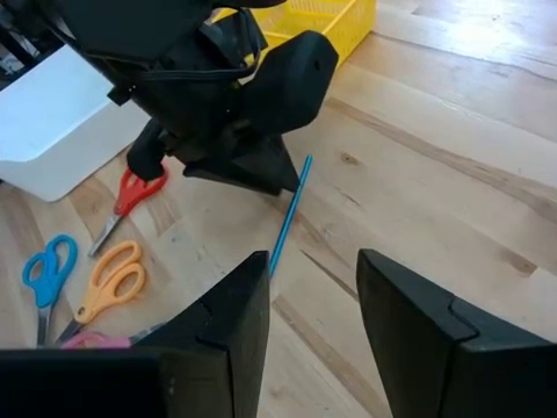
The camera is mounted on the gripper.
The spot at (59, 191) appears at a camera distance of 42 cm.
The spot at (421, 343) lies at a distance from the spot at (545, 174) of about 24 cm.
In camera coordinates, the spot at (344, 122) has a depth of 34 cm.
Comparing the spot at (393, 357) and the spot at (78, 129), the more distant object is the spot at (78, 129).
